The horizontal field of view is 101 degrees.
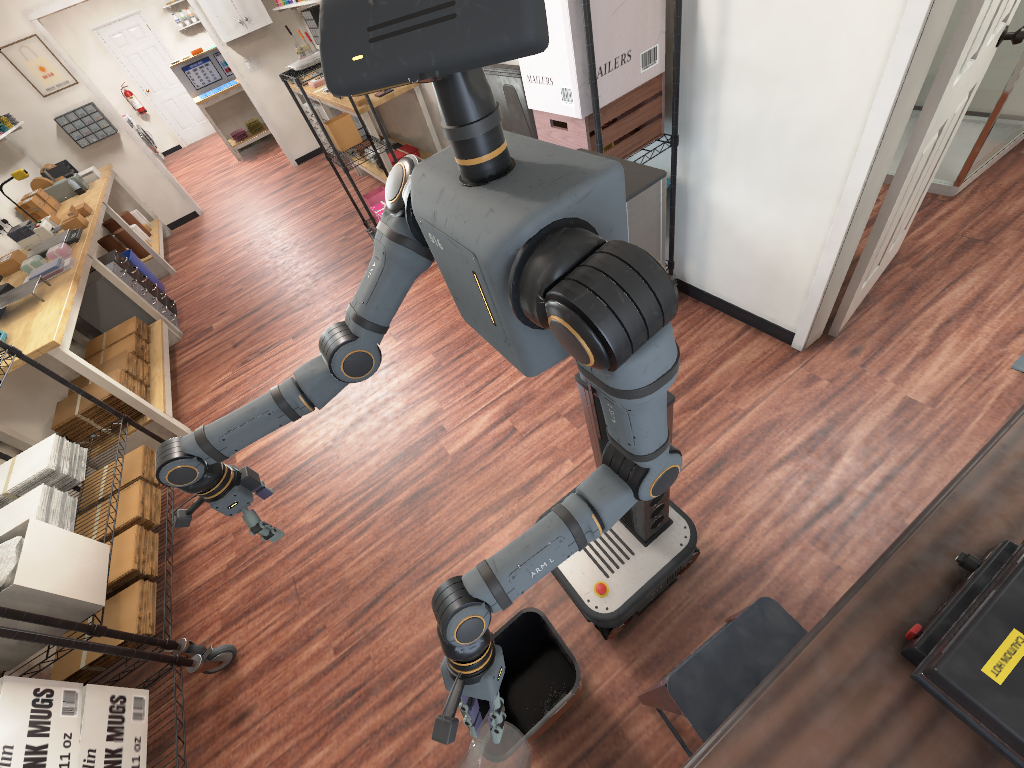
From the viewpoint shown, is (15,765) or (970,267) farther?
(970,267)

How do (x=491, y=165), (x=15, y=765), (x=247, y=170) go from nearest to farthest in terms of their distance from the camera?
(x=491, y=165) < (x=15, y=765) < (x=247, y=170)

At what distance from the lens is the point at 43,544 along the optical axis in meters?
1.406

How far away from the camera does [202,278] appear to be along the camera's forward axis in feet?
14.147

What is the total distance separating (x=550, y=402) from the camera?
2.153 meters

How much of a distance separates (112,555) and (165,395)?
4.179 ft

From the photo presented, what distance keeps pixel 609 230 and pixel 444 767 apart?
65.99 inches

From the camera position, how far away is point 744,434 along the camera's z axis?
178.0cm

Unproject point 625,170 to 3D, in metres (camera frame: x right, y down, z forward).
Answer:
(0.152, -0.286, 0.564)

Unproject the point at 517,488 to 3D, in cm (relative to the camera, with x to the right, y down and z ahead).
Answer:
(2.5, 47.0, 189.5)

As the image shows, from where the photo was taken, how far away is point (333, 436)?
94.49 inches

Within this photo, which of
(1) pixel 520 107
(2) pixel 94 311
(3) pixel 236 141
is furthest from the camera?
(3) pixel 236 141

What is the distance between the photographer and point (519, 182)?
0.452 m

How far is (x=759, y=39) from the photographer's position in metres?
1.382

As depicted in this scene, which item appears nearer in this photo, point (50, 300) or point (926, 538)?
point (926, 538)

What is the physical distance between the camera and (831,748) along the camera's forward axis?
661 mm

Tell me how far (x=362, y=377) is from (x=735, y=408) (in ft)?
5.522

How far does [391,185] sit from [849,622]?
3.542 feet

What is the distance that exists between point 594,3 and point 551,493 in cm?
175.5

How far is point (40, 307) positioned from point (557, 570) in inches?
126.48

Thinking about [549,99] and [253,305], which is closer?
[549,99]

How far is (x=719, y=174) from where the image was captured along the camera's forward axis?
178.7 cm

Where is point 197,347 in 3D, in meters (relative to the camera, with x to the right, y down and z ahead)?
(-2.572, -0.298, 3.444)
